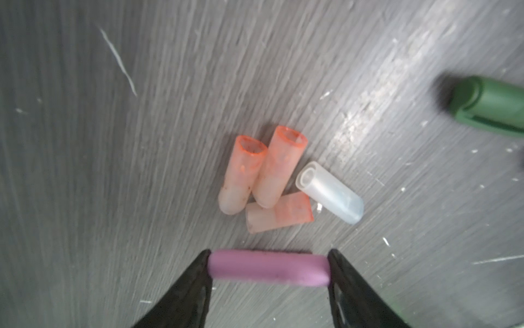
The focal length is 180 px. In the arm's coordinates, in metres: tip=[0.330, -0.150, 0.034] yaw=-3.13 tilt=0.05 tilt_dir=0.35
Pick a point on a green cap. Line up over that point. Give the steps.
Green cap: pixel (479, 90)
Where the gripper would land: (268, 221)
Gap right in the picture ≈ 0.078 m
Gap up in the picture ≈ 0.077 m
Picture right, in the arm's axes = (cos(yaw), sin(yaw)) = (cos(-3.13), sin(-3.13)) = (-1.000, -0.012)
Picture up, in the arm's axes = (-sin(yaw), cos(yaw)) = (0.012, -1.000)
Move = gap right * picture right + gap up * picture up = 0.078 * (-1.000, -0.012) + 0.077 * (0.012, -1.000) = (-0.077, -0.078) m
Target = tip + move = (0.330, -0.150) + (-0.077, -0.078) = (0.253, -0.228) m
Length of the move = sqrt((-0.077)^2 + (-0.078)^2) = 0.110 m
Lined up before moving (within 0.02 m)? 0.110 >= 0.02, so no
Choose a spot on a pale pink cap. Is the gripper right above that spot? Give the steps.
Pale pink cap: pixel (250, 151)
Where the gripper would land: (268, 221)
Gap right in the picture ≈ -0.008 m
Gap up in the picture ≈ 0.051 m
Picture right, in the arm's axes = (cos(yaw), sin(yaw)) = (cos(-3.13), sin(-3.13)) = (-1.000, -0.012)
Picture up, in the arm's axes = (-sin(yaw), cos(yaw)) = (0.012, -1.000)
Move = gap right * picture right + gap up * picture up = -0.008 * (-1.000, -0.012) + 0.051 * (0.012, -1.000) = (0.009, -0.051) m
Target = tip + move = (0.330, -0.150) + (0.009, -0.051) = (0.339, -0.201) m
Length of the move = sqrt(0.009^2 + (-0.051)^2) = 0.052 m
Lined up (within 0.02 m)? 0.052 >= 0.02, so no
